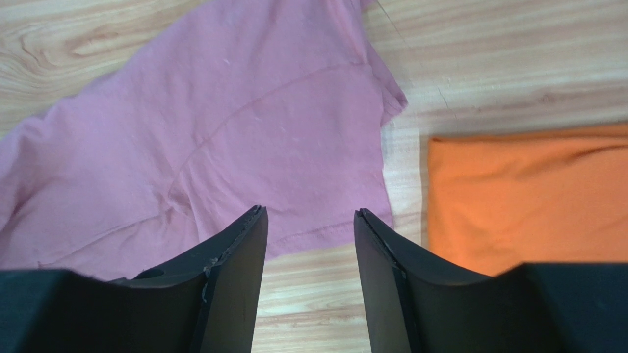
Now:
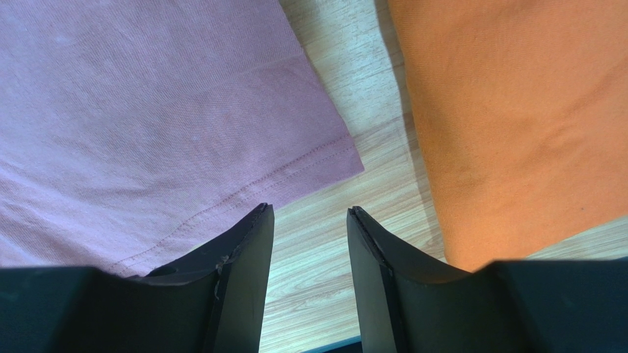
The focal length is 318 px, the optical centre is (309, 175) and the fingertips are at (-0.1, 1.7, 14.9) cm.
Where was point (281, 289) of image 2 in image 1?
[295, 308]
